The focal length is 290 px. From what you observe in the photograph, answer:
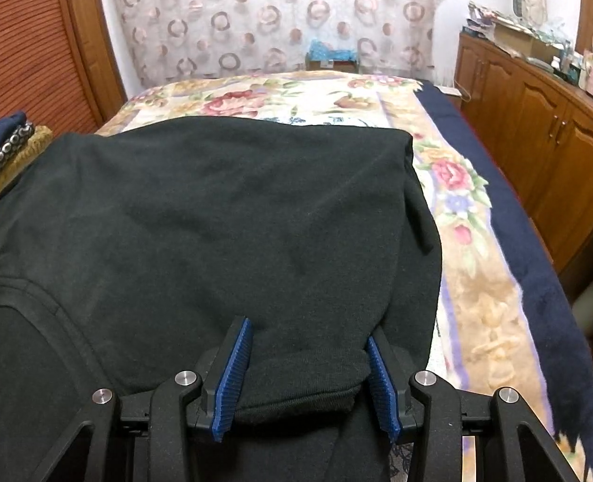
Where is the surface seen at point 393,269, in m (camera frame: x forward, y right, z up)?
(0.123, 0.043, -0.012)

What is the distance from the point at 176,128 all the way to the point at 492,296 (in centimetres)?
50.6

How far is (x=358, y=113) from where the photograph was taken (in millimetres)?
855

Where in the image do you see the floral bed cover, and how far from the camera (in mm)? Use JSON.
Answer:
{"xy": [466, 276], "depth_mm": 434}

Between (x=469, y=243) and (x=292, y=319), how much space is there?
49.1cm

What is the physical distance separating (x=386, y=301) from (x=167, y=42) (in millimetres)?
2235

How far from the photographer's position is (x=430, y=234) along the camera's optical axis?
14.6cm

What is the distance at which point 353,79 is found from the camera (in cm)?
109.0

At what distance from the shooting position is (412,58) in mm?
1528

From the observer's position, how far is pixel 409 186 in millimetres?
163

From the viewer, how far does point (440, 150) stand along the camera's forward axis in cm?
69.0

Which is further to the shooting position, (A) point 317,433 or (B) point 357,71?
(B) point 357,71

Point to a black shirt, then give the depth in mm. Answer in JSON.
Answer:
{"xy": [216, 219], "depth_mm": 166}

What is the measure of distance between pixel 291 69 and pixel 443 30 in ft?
3.576

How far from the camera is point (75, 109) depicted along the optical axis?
34.99 inches

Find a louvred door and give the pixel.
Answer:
(4, 54)

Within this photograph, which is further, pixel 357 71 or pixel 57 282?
pixel 357 71

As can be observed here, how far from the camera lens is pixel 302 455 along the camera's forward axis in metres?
0.083

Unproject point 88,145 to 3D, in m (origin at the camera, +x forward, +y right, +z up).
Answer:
(0.255, -0.236, 0.110)
